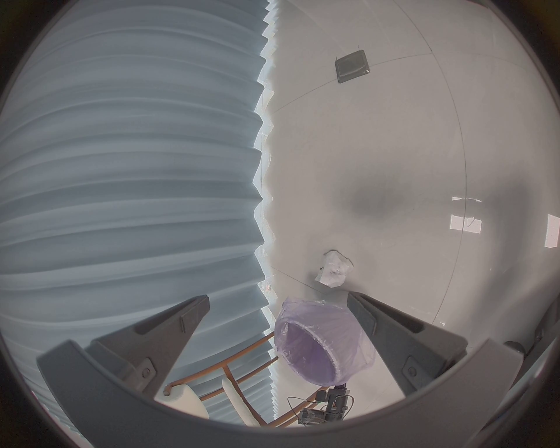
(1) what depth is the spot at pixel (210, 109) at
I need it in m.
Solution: 0.496 m
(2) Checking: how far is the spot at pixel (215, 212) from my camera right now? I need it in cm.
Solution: 65.3 cm
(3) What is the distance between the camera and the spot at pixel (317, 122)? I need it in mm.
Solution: 468 mm
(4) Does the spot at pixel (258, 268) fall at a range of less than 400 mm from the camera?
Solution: No
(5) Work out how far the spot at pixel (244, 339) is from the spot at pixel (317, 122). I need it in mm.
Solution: 1117 mm
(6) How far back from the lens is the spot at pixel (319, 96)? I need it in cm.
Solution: 43.8 cm
